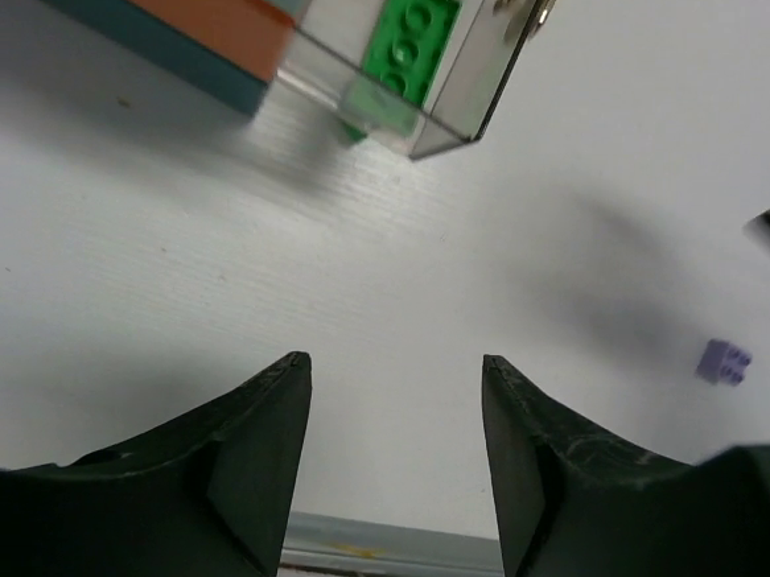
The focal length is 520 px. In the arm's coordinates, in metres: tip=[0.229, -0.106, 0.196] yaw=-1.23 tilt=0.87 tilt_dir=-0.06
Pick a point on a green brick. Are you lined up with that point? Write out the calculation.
Green brick: pixel (410, 38)
Going straight down, the gripper lands at: (281, 307)
Gap right in the image ~ 0.039 m
Gap up in the image ~ 0.124 m
Image right, in the arm's axes = (cos(yaw), sin(yaw)) = (cos(-1.23), sin(-1.23)) = (0.334, -0.942)
Image up, in the arm's axes = (-sin(yaw), cos(yaw)) = (0.942, 0.334)
Move = gap right * image right + gap up * image up = 0.039 * (0.334, -0.942) + 0.124 * (0.942, 0.334) = (0.130, 0.005) m
Goal = tip + move = (0.229, -0.106) + (0.130, 0.005) = (0.359, -0.101) m
Length of the move = sqrt(0.130**2 + 0.005**2) = 0.130 m
Lined up (within 0.02 m)? 0.130 >= 0.02, so no
